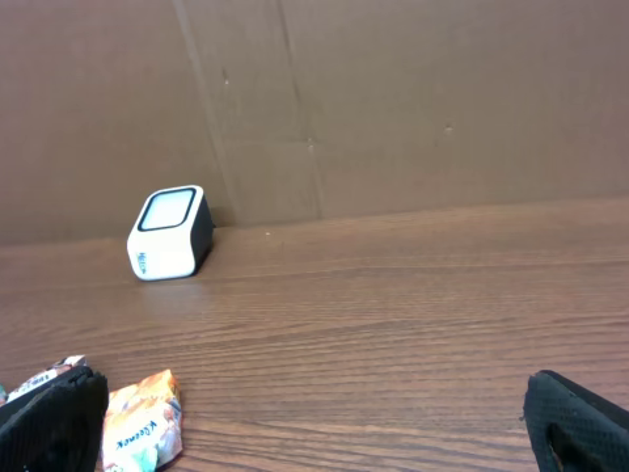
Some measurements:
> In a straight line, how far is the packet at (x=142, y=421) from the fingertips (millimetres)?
265 mm
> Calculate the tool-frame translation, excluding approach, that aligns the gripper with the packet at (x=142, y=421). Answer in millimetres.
left by 132 mm, then down by 177 mm
